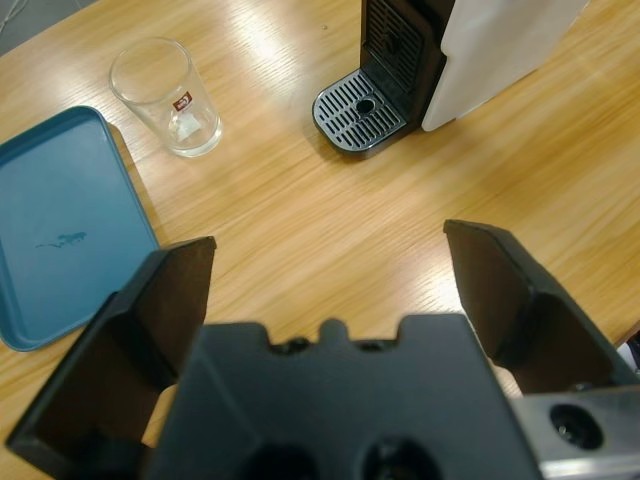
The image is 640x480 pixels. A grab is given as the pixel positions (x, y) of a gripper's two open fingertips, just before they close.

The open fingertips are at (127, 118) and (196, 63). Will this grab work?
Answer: Yes

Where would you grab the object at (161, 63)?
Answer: [[123, 120], [207, 70]]

